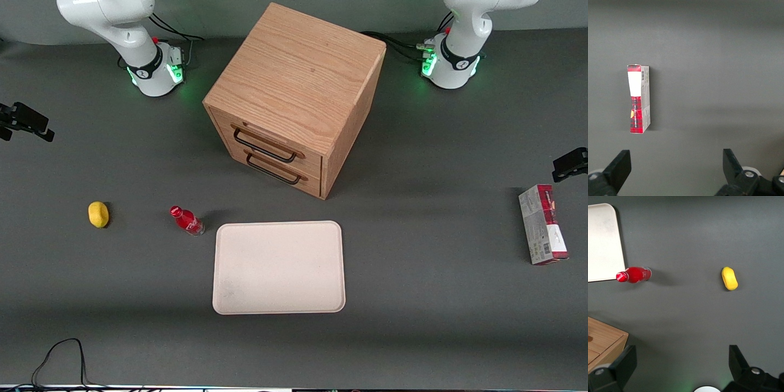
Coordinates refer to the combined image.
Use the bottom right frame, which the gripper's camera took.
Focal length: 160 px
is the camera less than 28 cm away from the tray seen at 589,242 no
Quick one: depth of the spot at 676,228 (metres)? 0.568 m
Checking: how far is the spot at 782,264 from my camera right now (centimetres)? 56.1 cm
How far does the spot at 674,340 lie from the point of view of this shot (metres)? 0.642 m
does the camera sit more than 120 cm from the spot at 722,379 no
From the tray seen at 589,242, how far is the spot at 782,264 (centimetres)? 72.6 cm
